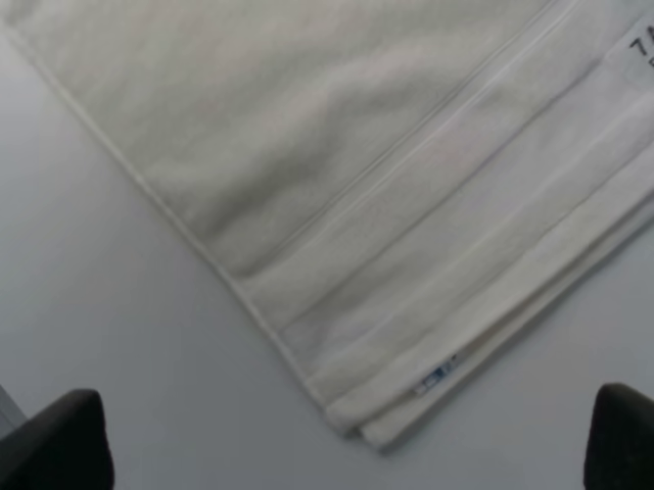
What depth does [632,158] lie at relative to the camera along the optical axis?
31.2 cm

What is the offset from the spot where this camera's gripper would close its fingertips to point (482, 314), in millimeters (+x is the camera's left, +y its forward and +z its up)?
(-75, 196, -4)

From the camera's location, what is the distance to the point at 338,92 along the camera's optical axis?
348 millimetres

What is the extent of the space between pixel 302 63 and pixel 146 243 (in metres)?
0.14

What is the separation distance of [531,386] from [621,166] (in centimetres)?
11.8

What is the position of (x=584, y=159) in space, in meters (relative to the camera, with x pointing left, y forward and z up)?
(-0.128, 0.317, 0.044)

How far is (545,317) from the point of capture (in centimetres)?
31.1

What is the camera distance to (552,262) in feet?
1.03

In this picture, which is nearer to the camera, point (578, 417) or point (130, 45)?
point (578, 417)

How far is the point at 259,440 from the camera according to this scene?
33.2cm

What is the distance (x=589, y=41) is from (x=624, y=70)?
24 millimetres

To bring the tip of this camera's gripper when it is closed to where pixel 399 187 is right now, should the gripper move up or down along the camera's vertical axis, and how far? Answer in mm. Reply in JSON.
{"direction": "up", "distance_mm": 62}

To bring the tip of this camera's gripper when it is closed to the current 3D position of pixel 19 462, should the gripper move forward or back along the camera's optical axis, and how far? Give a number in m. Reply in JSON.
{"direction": "back", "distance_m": 0.036}

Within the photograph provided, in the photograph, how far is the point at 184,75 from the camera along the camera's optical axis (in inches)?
14.65

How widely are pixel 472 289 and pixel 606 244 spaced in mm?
68

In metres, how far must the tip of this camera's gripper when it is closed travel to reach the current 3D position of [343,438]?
0.21

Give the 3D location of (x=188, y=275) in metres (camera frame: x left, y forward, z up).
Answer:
(0.080, 0.354, -0.016)

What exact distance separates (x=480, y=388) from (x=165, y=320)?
176mm

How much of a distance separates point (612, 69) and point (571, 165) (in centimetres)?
5.4

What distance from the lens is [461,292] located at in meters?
0.32

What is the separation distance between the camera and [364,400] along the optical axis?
319mm

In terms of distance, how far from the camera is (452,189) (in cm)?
32.8

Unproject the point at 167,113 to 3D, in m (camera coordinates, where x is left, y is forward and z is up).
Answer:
(0.096, 0.371, 0.079)
